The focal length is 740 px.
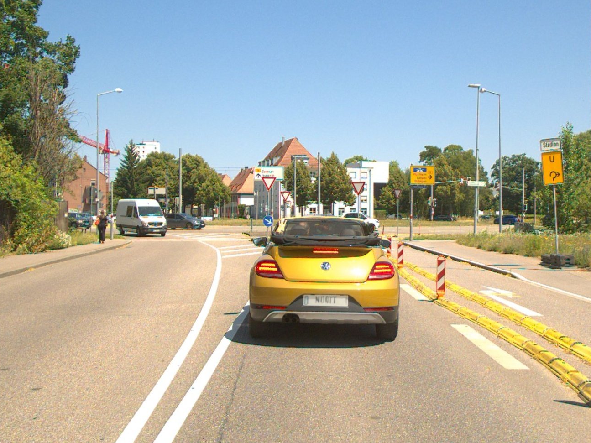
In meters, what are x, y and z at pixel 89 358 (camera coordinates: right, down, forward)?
(-2.20, 1.40, 8.00)

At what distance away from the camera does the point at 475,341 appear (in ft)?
29.1

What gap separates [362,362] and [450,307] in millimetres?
4843

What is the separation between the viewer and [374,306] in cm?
799

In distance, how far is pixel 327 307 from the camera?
26.1ft

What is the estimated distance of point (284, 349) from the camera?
8217mm

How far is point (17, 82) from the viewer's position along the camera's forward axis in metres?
38.1

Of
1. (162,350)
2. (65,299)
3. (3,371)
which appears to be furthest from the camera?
(65,299)

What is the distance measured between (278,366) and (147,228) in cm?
4640

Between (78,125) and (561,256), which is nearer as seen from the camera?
(561,256)

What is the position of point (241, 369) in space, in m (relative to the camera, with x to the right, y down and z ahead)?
(-0.55, 1.43, 7.54)

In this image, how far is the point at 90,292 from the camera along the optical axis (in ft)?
49.7

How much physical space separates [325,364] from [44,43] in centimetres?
3860

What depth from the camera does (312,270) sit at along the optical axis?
319 inches

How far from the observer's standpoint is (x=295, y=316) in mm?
8139

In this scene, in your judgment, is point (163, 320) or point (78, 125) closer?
point (163, 320)

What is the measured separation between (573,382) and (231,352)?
351 cm

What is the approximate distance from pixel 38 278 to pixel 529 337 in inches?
539

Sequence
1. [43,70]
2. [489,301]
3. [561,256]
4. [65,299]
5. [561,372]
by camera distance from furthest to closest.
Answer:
[43,70]
[561,256]
[65,299]
[489,301]
[561,372]

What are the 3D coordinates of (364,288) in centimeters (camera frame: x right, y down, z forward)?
(75, 70, 801)

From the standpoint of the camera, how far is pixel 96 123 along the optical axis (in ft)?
173

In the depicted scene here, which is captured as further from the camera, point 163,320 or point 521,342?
point 163,320

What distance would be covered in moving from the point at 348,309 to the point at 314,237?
1501 mm
